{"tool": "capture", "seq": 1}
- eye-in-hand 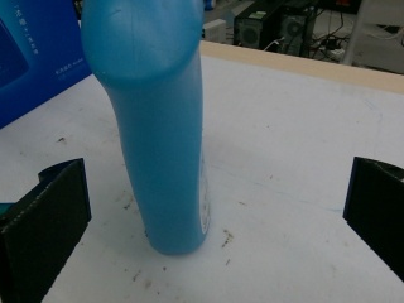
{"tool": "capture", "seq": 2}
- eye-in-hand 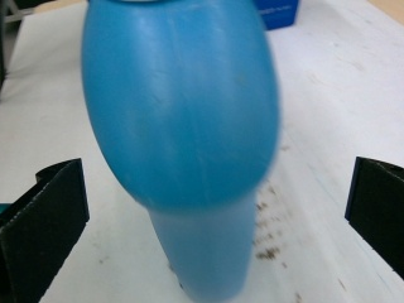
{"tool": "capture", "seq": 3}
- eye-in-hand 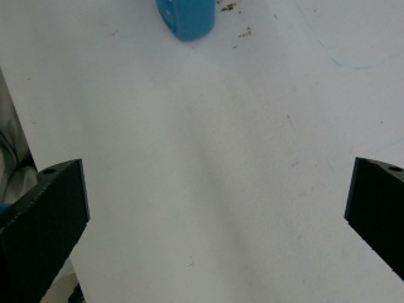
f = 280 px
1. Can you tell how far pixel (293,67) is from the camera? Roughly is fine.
27 cm.
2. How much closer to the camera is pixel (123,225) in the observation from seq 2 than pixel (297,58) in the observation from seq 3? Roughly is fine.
6 cm.
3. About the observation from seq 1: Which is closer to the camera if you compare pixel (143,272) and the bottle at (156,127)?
The bottle at (156,127).
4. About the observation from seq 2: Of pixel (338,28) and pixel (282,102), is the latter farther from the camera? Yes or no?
No.
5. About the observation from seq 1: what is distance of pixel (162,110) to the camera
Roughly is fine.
11 cm.
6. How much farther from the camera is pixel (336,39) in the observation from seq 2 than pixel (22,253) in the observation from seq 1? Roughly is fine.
28 cm.
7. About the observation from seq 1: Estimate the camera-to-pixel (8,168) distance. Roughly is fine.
27 cm.
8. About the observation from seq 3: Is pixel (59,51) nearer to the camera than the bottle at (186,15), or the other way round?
The bottle at (186,15).
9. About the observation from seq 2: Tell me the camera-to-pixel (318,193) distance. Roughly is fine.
22 cm.
